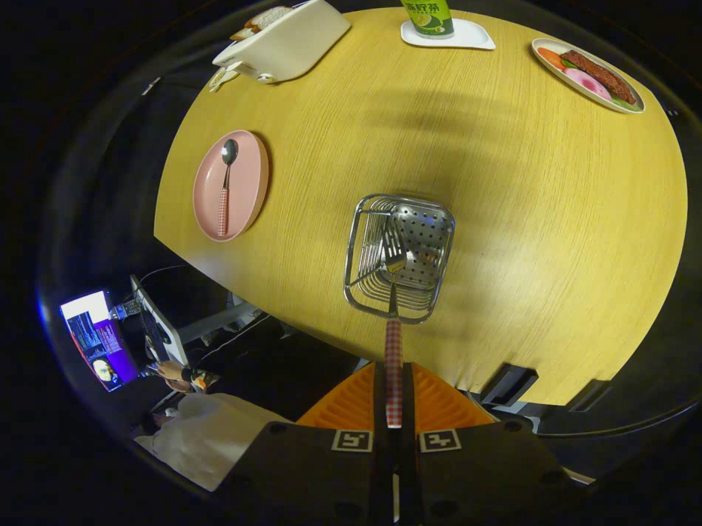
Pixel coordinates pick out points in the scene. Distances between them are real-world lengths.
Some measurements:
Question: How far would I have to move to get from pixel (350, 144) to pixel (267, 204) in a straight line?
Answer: 15.7 centimetres

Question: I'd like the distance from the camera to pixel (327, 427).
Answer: 7.5 centimetres

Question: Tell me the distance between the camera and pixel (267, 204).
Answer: 34.6 centimetres

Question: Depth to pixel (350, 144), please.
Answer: 27.4 centimetres

